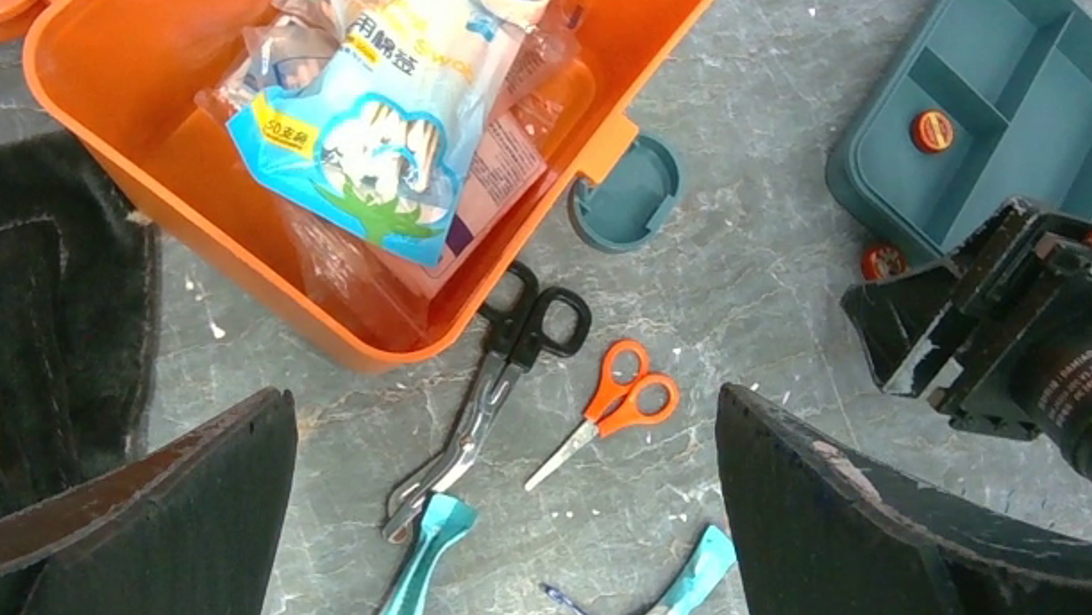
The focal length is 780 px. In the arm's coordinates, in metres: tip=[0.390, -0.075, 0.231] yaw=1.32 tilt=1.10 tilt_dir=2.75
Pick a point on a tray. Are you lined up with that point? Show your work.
Tray: at (992, 109)
Spot straight below the gripper: (386, 440)
Error right in the image: about 0.349 m
Error up in the image: about 0.192 m
Image right, in the arm's axes = (cos(yaw), sin(yaw)) = (cos(1.32), sin(1.32)) = (0.248, 0.969)
Image up, in the arm's axes = (-sin(yaw), cos(yaw)) = (-0.969, 0.248)
Move = error right * image right + error up * image up = 0.349 * (0.248, 0.969) + 0.192 * (-0.969, 0.248) = (-0.099, 0.386) m
Target = tip + move = (0.390, -0.075) + (-0.099, 0.386) = (0.291, 0.311) m
Length of the move = sqrt((-0.099)^2 + 0.386^2) = 0.398 m
Lined up (within 0.02 m)? 0.398 >= 0.02, so no
